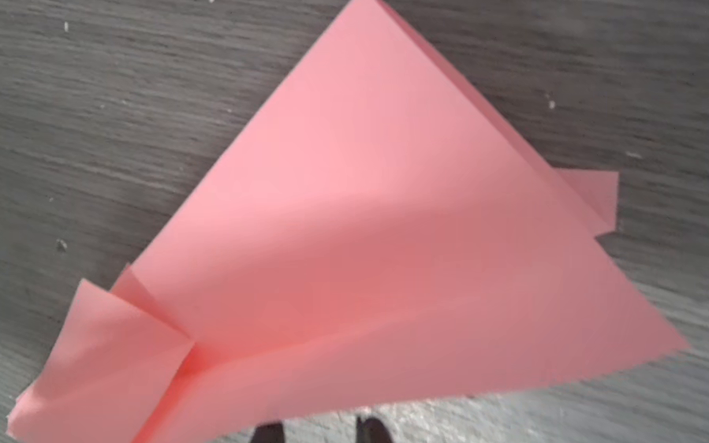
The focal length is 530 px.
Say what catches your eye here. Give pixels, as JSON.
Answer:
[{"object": "paper plane", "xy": [377, 252]}]

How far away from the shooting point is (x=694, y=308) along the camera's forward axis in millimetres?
134

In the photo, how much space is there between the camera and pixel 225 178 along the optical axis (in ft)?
0.508

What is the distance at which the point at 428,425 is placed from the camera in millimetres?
160

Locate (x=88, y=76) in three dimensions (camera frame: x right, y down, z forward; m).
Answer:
(-0.088, -0.045, 0.164)

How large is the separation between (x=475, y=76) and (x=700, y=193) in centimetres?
5.7

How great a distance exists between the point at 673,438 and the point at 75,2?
204 mm

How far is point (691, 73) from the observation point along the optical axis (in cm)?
12.2

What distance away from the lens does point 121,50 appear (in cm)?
15.9

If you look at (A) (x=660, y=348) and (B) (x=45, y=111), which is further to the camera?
(B) (x=45, y=111)

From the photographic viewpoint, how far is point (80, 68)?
0.538ft

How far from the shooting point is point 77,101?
0.167 meters

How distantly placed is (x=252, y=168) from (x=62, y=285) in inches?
3.47

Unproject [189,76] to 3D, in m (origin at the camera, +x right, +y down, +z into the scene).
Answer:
(-0.051, -0.042, 0.154)

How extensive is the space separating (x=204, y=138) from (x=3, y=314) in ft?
0.357

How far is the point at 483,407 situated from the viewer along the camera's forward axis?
0.506ft
